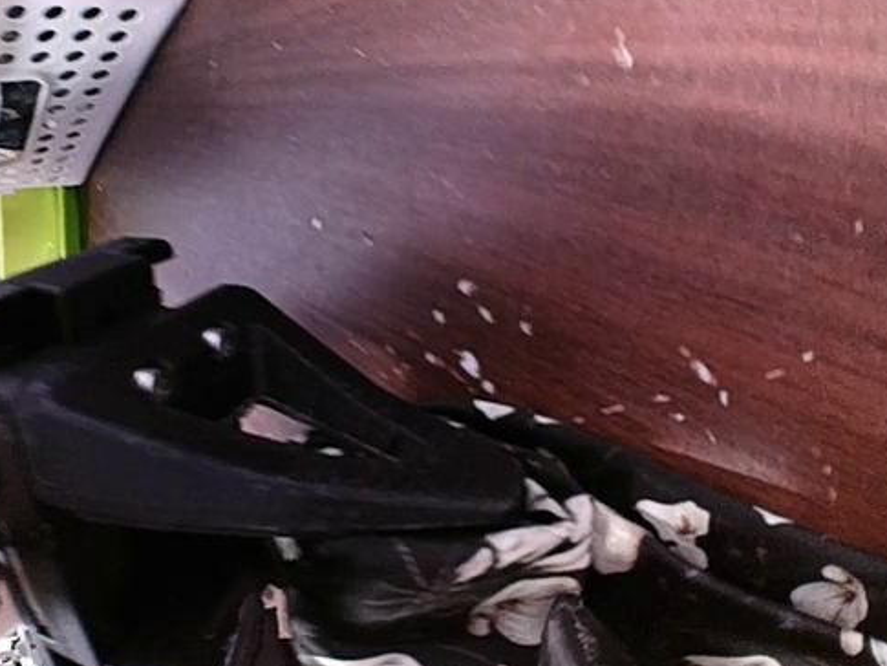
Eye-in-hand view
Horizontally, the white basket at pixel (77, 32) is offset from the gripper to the left.
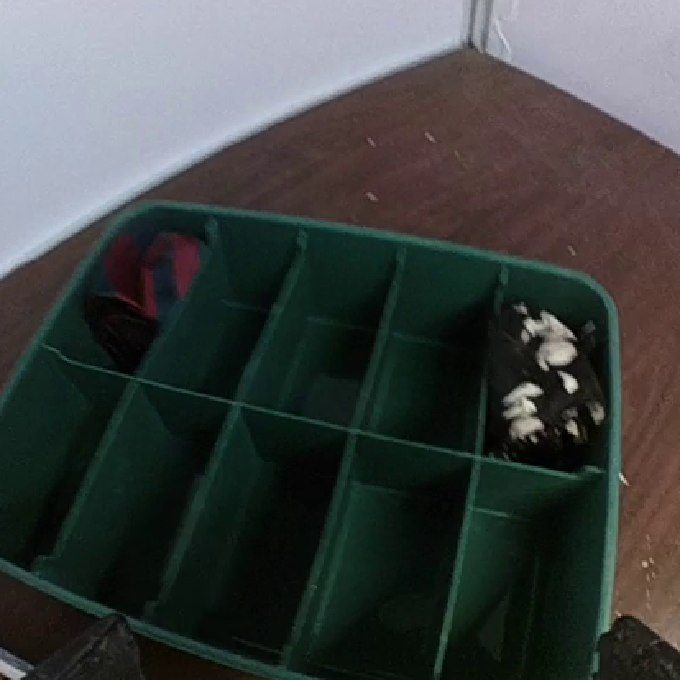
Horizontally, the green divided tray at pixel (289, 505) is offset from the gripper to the left.
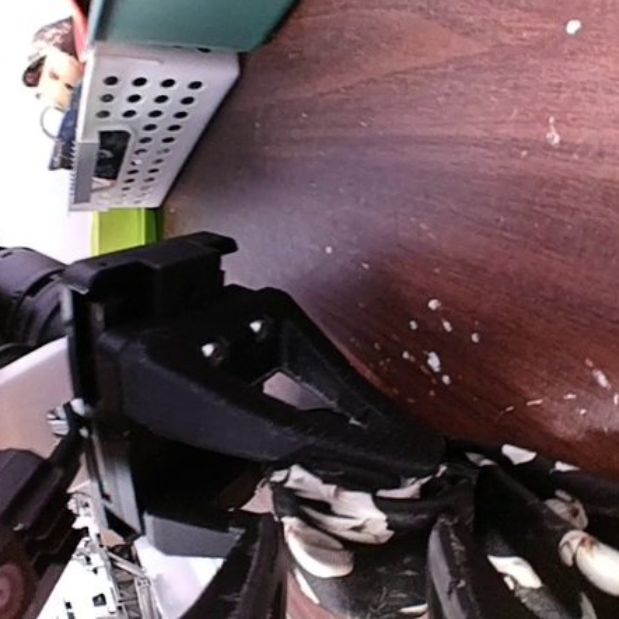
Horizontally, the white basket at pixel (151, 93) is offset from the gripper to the left.
